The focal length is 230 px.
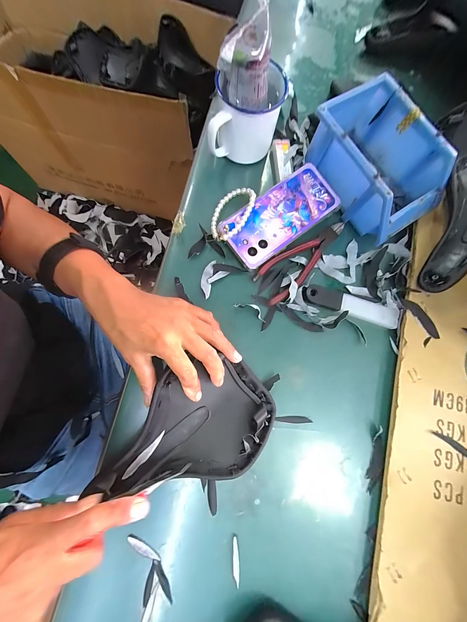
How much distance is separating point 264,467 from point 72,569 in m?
0.18

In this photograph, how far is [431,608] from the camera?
240mm

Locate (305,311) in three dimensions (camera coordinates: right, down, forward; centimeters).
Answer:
(9.6, 0.1, 30.3)

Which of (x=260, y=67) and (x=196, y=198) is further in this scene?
(x=196, y=198)

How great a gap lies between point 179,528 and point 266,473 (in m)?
0.11

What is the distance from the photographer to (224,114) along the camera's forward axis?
0.900ft

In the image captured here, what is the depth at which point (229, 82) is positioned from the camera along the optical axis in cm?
28.2

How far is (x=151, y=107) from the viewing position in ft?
1.73

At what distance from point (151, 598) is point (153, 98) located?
821 millimetres

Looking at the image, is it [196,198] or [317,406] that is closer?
[317,406]

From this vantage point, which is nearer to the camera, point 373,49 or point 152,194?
point 373,49

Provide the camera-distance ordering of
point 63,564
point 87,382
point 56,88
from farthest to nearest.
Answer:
point 56,88 → point 87,382 → point 63,564

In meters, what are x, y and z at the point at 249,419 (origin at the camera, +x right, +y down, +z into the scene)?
(0.018, 0.124, 0.260)

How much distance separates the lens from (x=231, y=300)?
0.30m

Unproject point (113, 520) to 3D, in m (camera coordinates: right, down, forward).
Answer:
(-0.095, 0.165, 0.179)

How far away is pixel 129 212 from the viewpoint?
0.95 metres

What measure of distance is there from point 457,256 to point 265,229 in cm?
24.6

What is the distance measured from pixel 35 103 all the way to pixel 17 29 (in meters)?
0.51

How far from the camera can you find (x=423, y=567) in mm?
249

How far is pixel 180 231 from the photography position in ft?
1.01

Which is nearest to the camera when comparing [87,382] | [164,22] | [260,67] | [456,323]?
[260,67]

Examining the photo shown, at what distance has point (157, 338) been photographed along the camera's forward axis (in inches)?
8.20

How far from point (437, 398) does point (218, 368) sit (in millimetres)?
279
